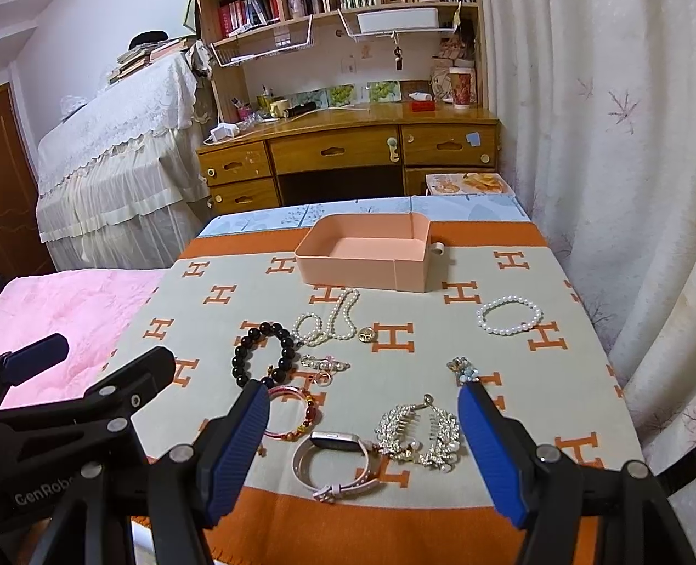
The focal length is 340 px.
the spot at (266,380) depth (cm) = 33.1
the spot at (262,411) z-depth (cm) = 10.8
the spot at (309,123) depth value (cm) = 119.0
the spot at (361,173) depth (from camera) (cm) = 129.0
